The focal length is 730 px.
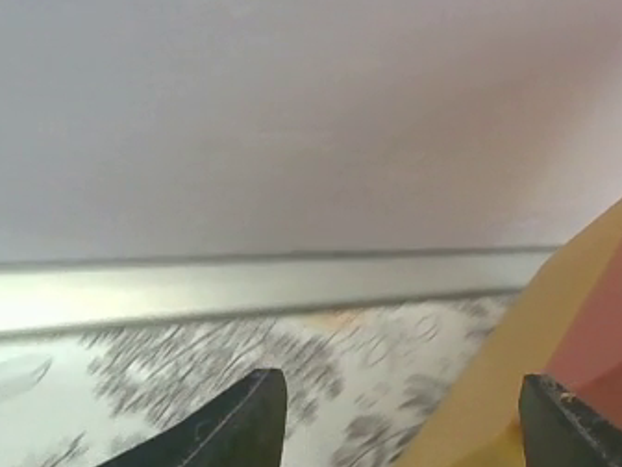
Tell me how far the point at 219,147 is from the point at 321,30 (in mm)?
48

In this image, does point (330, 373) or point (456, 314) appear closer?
point (330, 373)

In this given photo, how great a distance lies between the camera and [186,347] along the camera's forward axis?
23.0 centimetres

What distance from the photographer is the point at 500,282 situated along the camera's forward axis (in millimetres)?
352

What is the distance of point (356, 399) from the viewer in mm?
248

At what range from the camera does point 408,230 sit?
316 mm

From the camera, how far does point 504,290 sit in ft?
1.146

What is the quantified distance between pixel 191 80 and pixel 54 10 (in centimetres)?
4.1

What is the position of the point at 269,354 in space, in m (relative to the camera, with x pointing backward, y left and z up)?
(-0.242, 0.013, -0.040)

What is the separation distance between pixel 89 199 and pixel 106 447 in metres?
0.073

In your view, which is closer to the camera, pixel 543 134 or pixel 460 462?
pixel 460 462

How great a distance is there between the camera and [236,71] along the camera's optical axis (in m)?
0.209

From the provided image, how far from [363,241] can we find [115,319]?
11.1 cm

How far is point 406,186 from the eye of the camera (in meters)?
0.288

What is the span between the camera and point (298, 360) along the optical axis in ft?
0.809

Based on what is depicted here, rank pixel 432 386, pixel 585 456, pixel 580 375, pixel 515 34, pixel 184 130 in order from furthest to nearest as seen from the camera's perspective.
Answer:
pixel 432 386, pixel 515 34, pixel 184 130, pixel 580 375, pixel 585 456

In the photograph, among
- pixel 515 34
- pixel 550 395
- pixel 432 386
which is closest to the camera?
pixel 550 395

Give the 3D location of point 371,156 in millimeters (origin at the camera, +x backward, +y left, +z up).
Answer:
(-265, -22, 27)

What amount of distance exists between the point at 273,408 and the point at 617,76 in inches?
8.74

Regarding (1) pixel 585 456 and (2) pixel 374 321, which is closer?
(1) pixel 585 456

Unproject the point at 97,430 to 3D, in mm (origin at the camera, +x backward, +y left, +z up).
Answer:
(-201, 57, -54)

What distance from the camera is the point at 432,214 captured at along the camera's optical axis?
314 mm

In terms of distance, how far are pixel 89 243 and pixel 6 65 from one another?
0.073 meters
